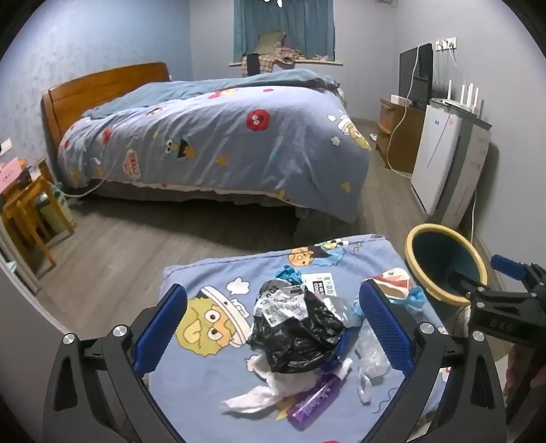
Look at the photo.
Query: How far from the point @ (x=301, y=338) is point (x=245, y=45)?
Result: 3627 mm
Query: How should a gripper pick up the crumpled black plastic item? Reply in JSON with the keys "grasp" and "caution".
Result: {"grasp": "pinch a raised fold of the plastic from above and lift slowly", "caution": "avoid catching the cloth underneath or the other items around it, and do not pull hard, as thin plastic may tear"}
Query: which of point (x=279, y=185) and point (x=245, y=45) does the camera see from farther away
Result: Point (x=245, y=45)
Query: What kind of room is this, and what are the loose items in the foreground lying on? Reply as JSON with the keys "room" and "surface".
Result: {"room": "bedroom", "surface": "a light blue cloth with cartoon pictures on it"}
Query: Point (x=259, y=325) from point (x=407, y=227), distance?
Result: 906 mm
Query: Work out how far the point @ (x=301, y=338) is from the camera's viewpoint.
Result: 241 mm
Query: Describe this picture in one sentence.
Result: A gripper with blue-tipped fingers is held over a cartoon-print cloth scattered with plastic packaging and other loose items, in a bedroom with a wooden-headboard bed, a small white fridge-like cabinet and a round dark bin with a yellow rim.
